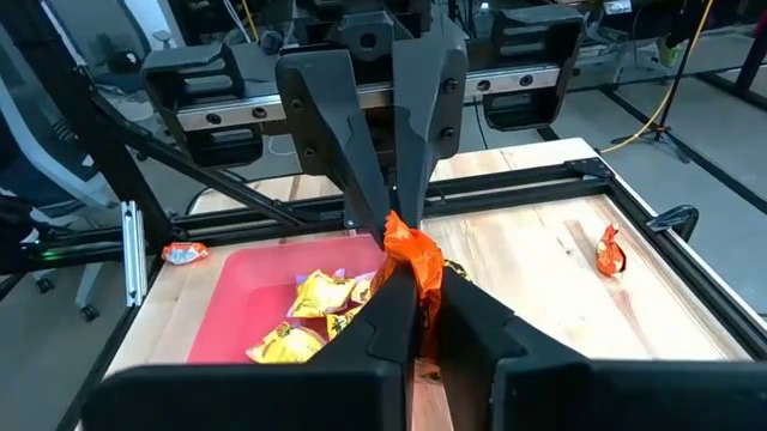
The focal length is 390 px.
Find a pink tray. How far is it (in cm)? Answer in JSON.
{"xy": [254, 293], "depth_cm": 53.7}
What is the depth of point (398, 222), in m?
0.117
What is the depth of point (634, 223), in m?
0.566
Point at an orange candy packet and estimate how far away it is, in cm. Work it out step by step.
Location: (611, 256)
Edge pixels: (604, 232), (614, 275)
Apparent size = sqrt((614 - 604)^2 + (275 - 232)^2) = 44 px
Actual size: about 6.1 cm
Distance = focal length * actual size / apparent size = 390 * 6.1 / 44 = 54.1 cm
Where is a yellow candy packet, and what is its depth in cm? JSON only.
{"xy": [324, 291], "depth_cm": 48.0}
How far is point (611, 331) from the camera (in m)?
0.438
